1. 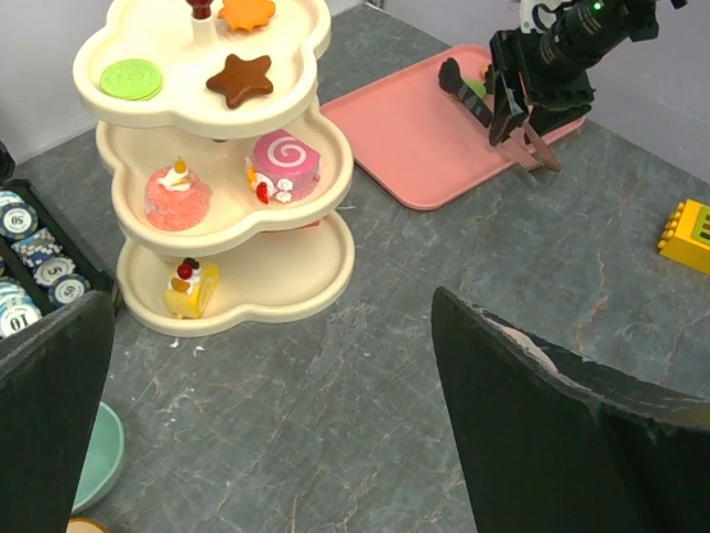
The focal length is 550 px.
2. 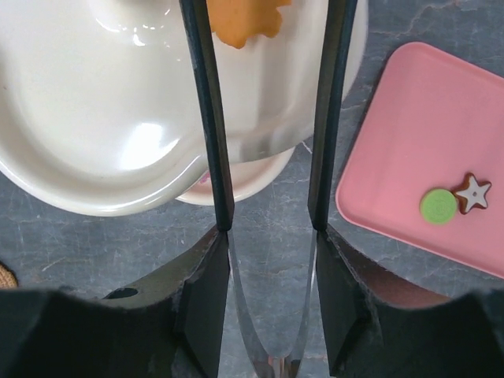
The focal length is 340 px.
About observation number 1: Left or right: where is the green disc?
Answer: left
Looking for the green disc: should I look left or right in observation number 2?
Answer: right
